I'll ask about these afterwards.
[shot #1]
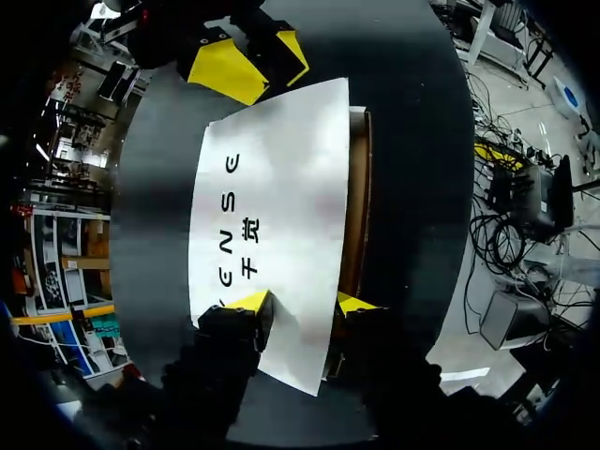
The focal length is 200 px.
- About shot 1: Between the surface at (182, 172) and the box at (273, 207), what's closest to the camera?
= box at (273, 207)
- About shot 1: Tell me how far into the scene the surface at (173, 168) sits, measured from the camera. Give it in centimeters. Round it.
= 23
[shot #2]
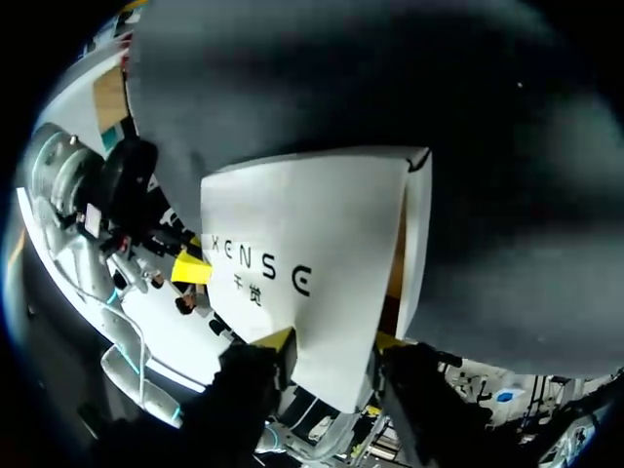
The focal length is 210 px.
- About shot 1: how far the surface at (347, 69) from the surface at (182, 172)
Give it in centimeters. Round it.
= 23
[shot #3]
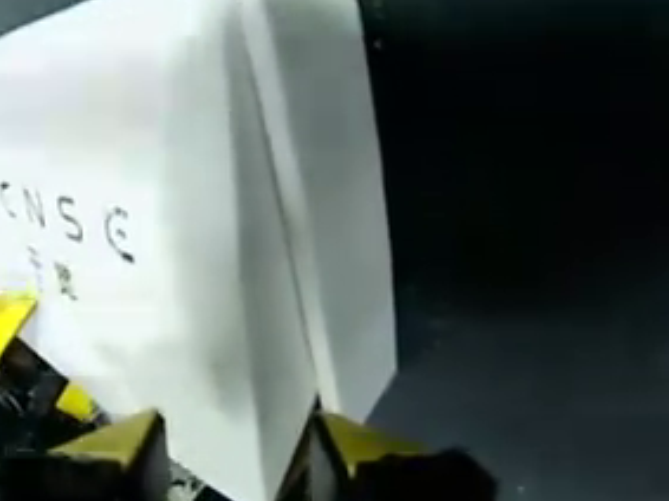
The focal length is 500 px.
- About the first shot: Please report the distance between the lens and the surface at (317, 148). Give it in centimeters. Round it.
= 9
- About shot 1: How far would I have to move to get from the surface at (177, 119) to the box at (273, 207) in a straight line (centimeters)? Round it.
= 27
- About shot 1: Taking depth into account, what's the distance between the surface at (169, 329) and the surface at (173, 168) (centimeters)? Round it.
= 25
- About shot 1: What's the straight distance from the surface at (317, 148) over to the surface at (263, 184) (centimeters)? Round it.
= 4
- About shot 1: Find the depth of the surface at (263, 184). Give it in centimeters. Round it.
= 11
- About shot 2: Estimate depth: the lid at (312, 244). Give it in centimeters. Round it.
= 10
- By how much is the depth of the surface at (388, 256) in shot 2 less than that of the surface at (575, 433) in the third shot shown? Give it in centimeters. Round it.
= 8
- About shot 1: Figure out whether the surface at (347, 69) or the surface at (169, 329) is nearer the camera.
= surface at (347, 69)
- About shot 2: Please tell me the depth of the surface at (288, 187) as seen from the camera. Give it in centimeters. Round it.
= 10
